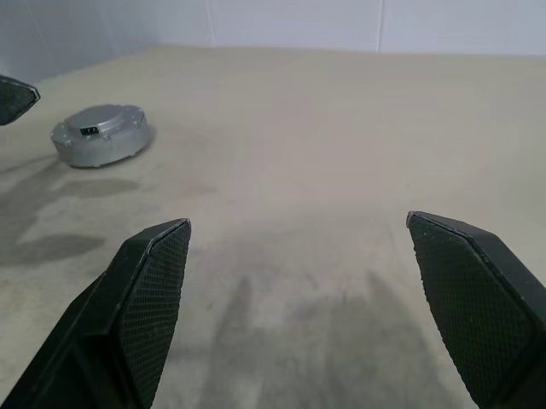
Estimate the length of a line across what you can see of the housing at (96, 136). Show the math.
Physical size ≈ 9.0 cm
Opposite edges: (56, 150), (146, 120)
Size in the image = √((146 - 56)² + (150 - 120)²) = 95 px
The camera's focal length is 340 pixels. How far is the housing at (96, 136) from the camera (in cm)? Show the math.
Distance = focal length × physical size / size in the image = 340 × 9.0 / 95 = 32.2 cm
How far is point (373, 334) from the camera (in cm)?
15.7
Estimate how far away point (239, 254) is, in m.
0.212
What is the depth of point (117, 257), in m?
0.074
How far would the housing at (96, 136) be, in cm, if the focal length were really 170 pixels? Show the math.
Distance = focal length × physical size / size in the image = 170 × 9.0 / 95 = 16.1 cm
